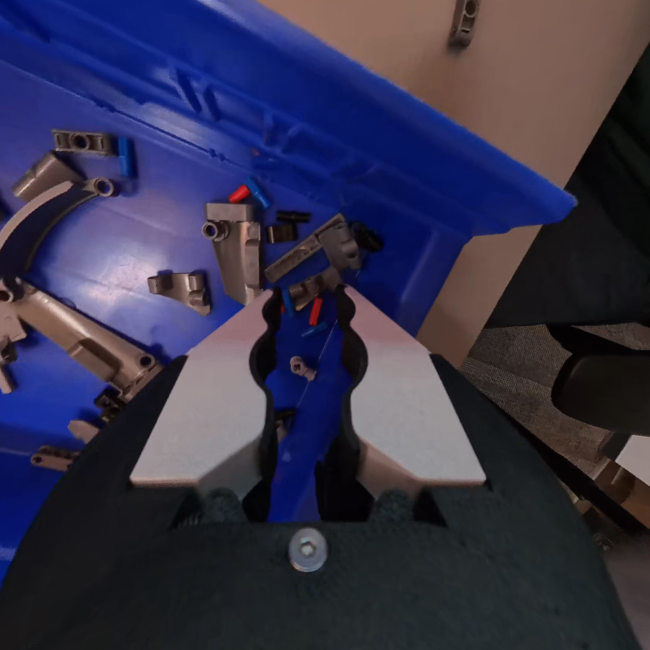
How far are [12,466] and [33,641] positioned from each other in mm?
182

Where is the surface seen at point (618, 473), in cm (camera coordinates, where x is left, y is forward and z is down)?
(-125.2, 146.0, 63.5)

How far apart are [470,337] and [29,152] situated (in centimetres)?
24.0

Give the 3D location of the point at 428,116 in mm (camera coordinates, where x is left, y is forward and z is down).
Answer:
(-19, 63, -40)

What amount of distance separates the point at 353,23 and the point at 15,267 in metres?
0.180

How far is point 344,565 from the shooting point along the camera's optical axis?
4.8 centimetres

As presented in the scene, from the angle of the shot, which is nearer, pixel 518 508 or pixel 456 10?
pixel 518 508

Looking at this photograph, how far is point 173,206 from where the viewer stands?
147 mm

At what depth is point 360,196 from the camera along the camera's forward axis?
0.394 ft

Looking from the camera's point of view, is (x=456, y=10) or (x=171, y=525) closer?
(x=171, y=525)

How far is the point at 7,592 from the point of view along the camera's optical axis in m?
0.046

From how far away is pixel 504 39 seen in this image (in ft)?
0.505

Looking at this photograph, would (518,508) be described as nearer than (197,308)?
Yes

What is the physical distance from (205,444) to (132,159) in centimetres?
13.2

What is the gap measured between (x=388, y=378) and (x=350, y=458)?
24mm

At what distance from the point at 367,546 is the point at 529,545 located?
2.7 centimetres

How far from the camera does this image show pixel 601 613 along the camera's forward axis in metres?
0.048

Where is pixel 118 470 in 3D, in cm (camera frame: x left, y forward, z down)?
(4.1, 6.2, 2.9)

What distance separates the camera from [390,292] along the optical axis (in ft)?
0.461

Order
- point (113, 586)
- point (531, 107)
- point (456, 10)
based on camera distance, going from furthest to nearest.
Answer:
point (531, 107), point (456, 10), point (113, 586)

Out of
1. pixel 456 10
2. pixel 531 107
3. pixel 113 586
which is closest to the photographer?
pixel 113 586

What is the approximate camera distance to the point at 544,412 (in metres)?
1.305

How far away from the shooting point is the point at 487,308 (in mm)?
202
